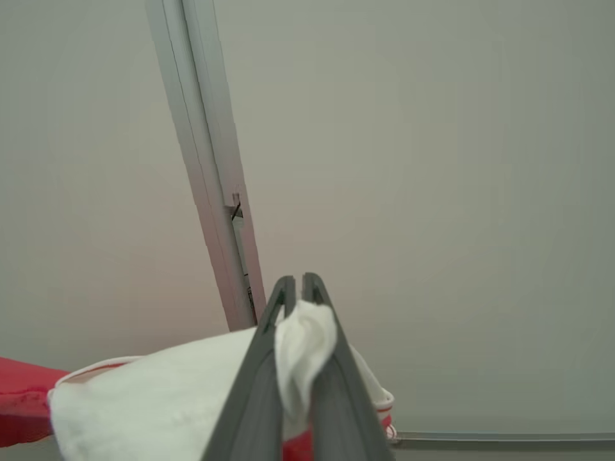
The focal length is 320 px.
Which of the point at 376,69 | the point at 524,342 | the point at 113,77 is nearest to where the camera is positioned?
the point at 376,69

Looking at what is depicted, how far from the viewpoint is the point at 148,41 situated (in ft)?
1.179

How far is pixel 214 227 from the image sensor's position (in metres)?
0.434

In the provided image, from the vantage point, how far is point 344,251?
0.419 meters

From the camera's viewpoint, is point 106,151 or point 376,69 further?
point 106,151

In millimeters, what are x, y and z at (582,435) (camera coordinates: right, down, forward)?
(427, 317, 469)

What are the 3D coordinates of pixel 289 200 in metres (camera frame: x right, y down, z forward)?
(-0.024, -0.038, 0.405)

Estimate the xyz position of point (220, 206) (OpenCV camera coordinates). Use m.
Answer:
(-0.118, -0.032, 0.423)

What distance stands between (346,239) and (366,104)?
15.9cm

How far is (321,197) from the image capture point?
0.397 meters

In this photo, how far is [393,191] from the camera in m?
0.383

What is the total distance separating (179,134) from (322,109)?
6.99 inches

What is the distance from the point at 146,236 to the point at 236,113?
22.3cm

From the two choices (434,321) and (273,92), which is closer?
(273,92)

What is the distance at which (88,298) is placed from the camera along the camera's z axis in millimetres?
511

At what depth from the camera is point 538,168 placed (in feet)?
1.160

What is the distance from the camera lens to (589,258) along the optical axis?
37.9 centimetres

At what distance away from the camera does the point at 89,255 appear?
47.8 centimetres

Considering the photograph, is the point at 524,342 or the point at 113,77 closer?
the point at 113,77

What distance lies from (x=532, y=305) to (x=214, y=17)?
505mm

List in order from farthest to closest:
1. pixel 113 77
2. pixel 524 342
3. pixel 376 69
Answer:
pixel 524 342, pixel 113 77, pixel 376 69

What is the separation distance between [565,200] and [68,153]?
0.615m

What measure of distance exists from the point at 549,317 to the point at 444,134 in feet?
0.914
